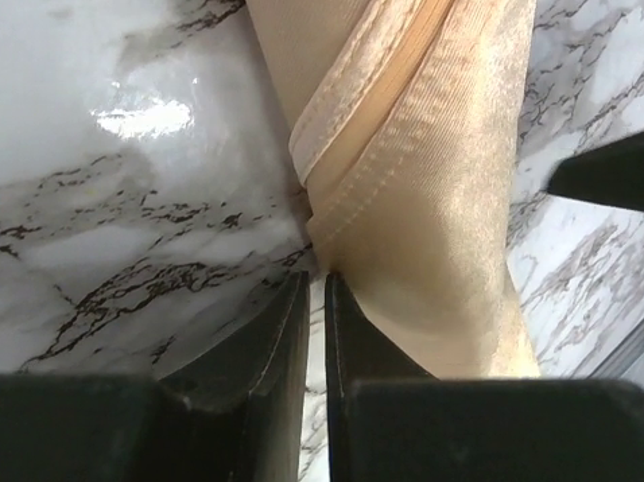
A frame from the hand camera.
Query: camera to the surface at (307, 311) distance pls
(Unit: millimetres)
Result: Approximately 113 mm.
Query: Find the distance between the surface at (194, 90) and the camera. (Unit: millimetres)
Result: 105 mm or so.
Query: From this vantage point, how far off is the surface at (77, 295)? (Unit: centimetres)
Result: Close to 10.8 cm.
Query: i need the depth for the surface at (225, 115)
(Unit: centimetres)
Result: The depth is 11.2 cm.
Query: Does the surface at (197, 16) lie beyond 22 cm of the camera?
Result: no
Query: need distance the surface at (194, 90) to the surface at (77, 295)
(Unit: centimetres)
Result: My estimate is 4.8 cm.
